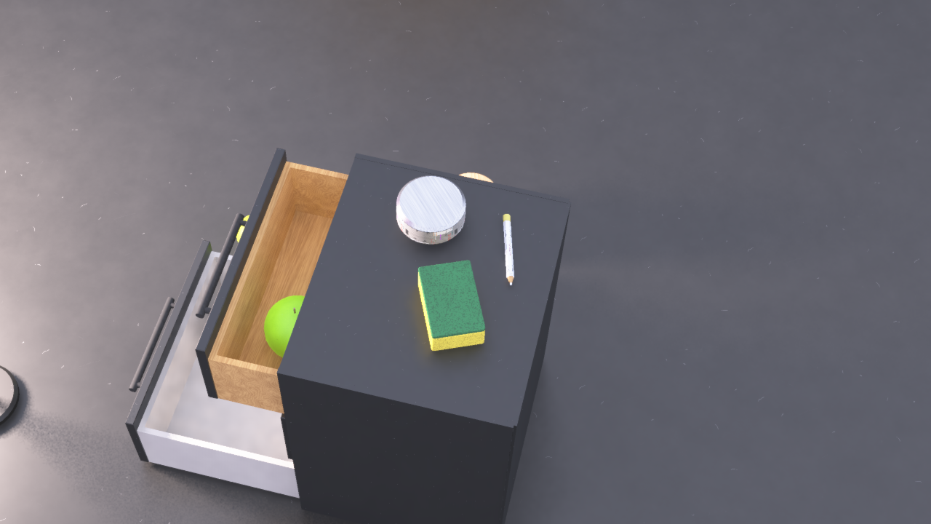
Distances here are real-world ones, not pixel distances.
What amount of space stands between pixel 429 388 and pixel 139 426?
504mm

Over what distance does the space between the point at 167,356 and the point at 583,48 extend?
946 mm

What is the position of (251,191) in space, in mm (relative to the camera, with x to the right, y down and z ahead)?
(-350, -115, 2164)

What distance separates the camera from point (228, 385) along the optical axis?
1.616m

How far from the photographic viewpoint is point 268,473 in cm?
182.2

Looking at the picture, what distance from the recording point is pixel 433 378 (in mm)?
1530

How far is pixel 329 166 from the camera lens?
219.7 centimetres

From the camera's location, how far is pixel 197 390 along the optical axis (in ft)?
6.412

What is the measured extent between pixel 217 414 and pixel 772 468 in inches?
31.98

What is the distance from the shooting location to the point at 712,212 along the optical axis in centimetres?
217.2

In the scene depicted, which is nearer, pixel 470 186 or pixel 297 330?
pixel 297 330

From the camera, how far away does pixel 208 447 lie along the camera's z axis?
5.901ft

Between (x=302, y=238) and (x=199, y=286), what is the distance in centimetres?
23.7

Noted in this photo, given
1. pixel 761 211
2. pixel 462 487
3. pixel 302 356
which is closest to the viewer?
pixel 302 356

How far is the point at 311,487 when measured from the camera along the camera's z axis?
70.65 inches

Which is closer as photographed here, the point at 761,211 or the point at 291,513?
the point at 291,513

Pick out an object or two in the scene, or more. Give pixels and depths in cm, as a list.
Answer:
- sponge [451, 305]: 154.2 cm
- pencil [508, 248]: 162.0 cm

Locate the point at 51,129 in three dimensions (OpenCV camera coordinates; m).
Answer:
(-0.693, -0.221, 2.218)
